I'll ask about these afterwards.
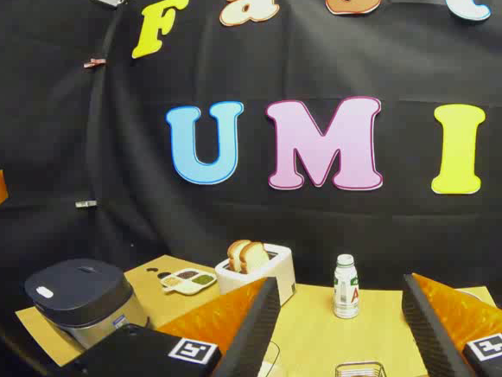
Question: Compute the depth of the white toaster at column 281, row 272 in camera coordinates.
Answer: roughly 69.6cm

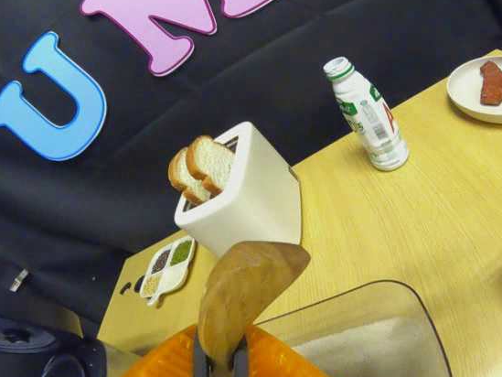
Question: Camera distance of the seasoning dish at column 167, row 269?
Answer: roughly 57.7cm

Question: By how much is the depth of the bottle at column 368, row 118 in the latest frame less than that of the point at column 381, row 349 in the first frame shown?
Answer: 7.4cm

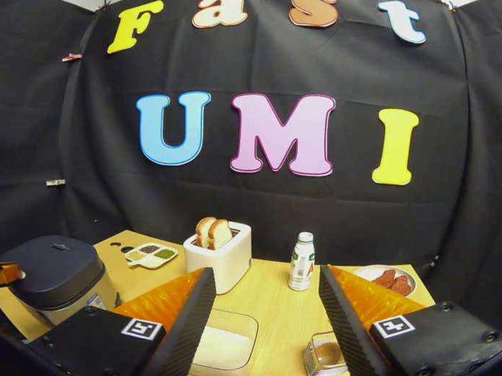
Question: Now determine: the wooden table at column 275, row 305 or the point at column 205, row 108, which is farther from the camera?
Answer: the point at column 205, row 108

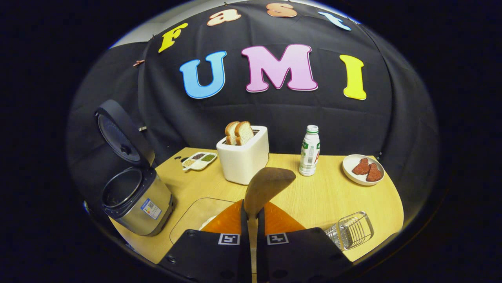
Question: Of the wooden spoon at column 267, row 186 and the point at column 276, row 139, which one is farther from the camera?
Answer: the point at column 276, row 139

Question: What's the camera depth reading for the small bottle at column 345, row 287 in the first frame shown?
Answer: roughly 57.1cm

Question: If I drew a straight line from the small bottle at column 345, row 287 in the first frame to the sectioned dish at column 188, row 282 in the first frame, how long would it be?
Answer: roughly 50.0cm

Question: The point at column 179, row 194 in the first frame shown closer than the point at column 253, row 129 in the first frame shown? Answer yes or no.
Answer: no

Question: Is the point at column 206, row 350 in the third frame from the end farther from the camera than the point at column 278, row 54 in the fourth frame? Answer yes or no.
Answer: no

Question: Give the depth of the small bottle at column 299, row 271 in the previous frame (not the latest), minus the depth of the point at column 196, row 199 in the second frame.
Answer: 16.3cm

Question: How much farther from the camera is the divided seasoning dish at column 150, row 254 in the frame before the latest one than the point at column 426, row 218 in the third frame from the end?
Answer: 38.3cm

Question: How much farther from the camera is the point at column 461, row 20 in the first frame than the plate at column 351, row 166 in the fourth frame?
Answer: 15.2cm

